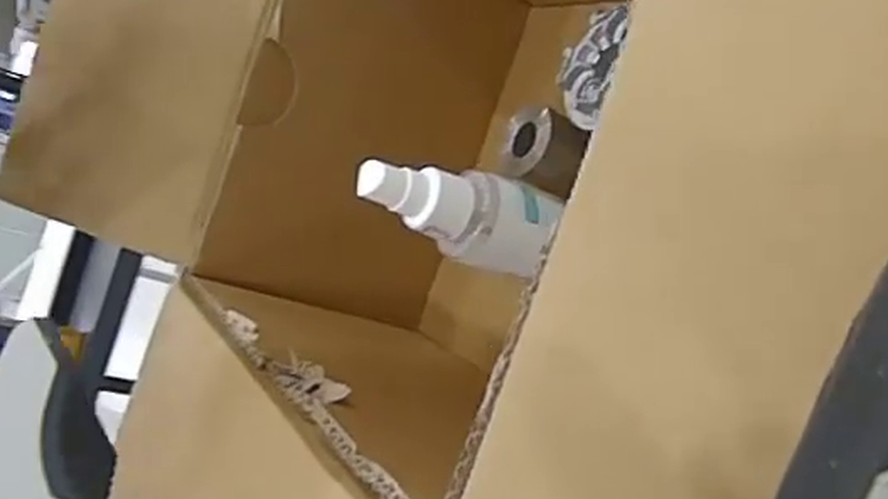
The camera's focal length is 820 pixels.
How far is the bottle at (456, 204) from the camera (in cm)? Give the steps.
Real span ≈ 3.4 cm
Endpoints: (442, 253), (467, 172)
Apparent span = √((467 - 442)² + (253 - 172)²) = 85 px
Distance from the camera = focal length × real span / apparent span = 820 × 3.4 / 85 = 32.8 cm
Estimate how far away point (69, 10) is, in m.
0.439
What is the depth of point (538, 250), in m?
0.340
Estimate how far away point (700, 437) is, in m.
0.154
